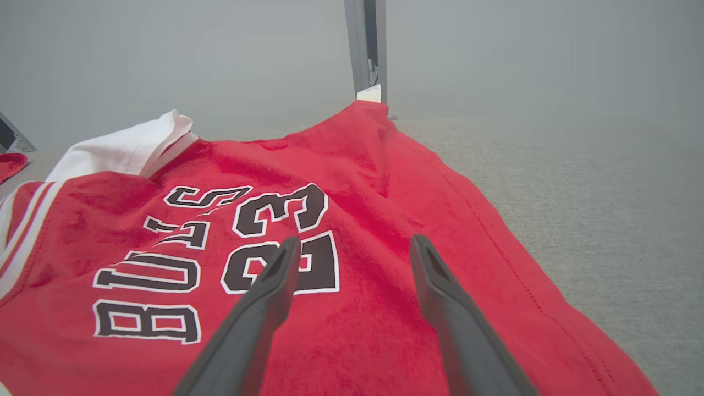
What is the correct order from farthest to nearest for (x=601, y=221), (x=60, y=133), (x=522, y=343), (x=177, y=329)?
(x=60, y=133)
(x=601, y=221)
(x=177, y=329)
(x=522, y=343)

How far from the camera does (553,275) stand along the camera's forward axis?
16.2 centimetres

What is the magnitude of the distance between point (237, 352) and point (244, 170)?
219mm

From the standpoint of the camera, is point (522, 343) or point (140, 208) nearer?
point (522, 343)

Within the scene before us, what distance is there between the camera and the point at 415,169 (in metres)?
0.230

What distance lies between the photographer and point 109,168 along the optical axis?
0.228m

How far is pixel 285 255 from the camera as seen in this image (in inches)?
3.73

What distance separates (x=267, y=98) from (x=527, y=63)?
1.759 feet

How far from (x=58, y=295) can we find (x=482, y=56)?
665mm

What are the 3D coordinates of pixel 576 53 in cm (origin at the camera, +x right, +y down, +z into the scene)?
(41.9, -30.8, 48.1)

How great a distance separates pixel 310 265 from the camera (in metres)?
0.176

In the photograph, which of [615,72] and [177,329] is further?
[615,72]

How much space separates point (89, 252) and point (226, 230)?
0.091 meters

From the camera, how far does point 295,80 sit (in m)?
0.577

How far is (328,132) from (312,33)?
361 millimetres

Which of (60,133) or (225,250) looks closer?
(225,250)

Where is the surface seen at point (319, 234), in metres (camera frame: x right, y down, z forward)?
(-0.021, 0.010, 0.186)

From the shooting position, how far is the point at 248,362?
0.061 meters

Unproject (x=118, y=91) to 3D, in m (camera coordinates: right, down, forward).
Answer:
(-0.544, -0.303, 0.621)

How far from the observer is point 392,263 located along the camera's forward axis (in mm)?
164

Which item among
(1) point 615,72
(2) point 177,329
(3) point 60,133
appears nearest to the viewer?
(2) point 177,329

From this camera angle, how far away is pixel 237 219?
0.211 m

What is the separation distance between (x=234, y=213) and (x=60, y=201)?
0.114m
